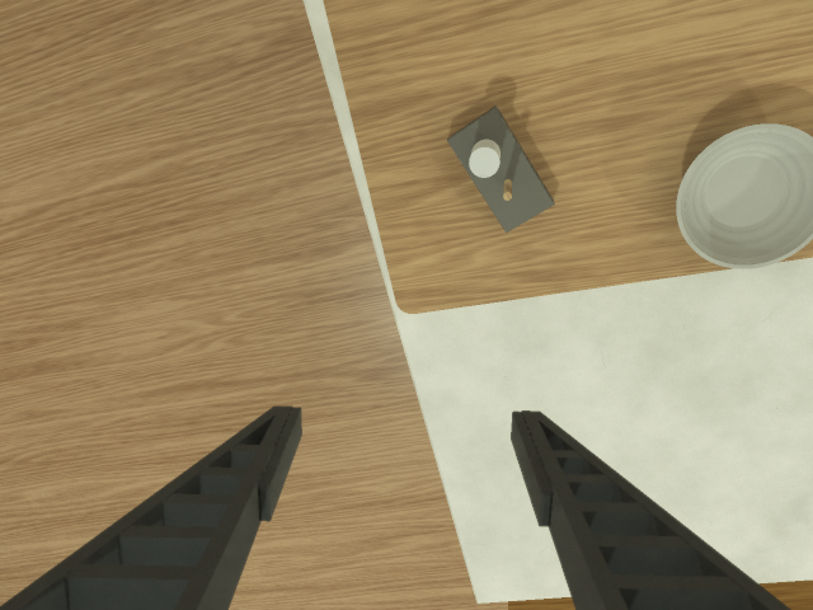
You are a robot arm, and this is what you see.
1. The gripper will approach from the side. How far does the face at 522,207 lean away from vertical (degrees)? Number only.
90
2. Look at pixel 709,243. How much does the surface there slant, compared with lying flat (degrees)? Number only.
46
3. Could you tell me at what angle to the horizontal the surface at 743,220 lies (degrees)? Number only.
2
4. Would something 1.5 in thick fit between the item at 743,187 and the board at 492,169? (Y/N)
Y
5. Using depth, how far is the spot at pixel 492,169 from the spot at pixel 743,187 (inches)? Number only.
6.2
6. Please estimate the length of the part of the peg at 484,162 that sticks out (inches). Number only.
1.1
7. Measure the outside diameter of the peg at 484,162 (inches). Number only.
0.7
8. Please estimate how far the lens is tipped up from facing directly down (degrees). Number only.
25
